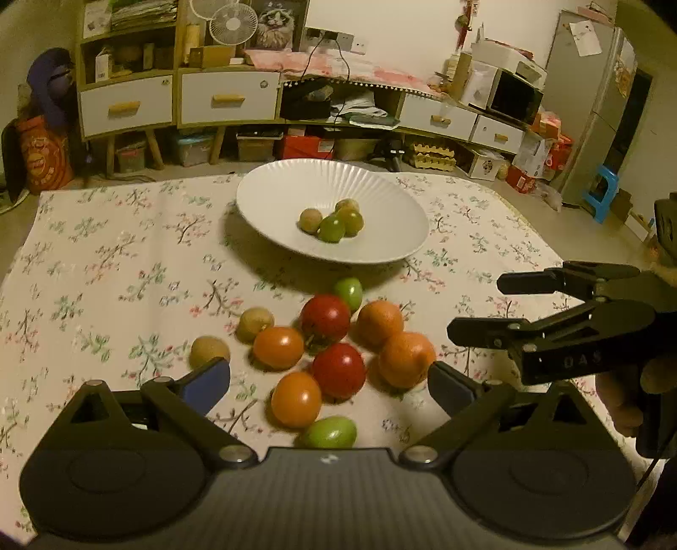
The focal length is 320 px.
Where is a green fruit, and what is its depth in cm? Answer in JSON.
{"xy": [332, 432], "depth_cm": 17.4}
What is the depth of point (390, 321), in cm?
23.5
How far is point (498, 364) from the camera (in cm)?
25.2
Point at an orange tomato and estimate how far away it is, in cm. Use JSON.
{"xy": [278, 346], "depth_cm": 21.1}
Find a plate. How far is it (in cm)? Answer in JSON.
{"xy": [276, 191], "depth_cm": 34.8}
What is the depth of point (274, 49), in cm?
105.2
